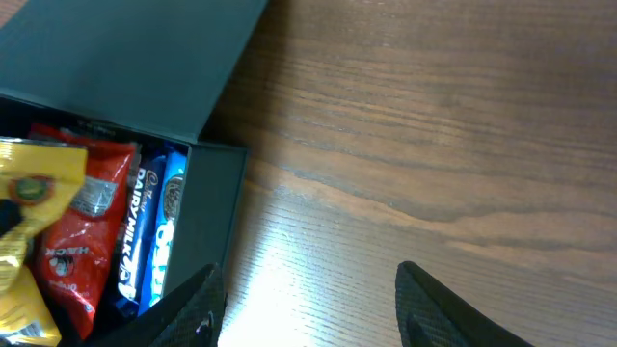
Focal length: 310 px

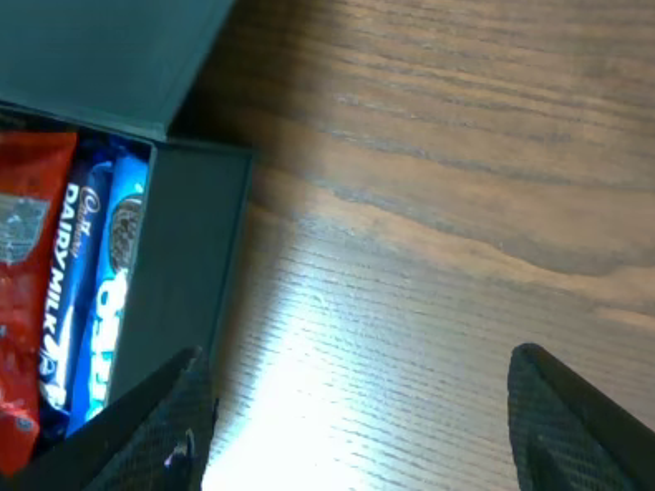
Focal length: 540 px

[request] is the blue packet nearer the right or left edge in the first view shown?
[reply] Left
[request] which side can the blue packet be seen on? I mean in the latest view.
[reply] Left
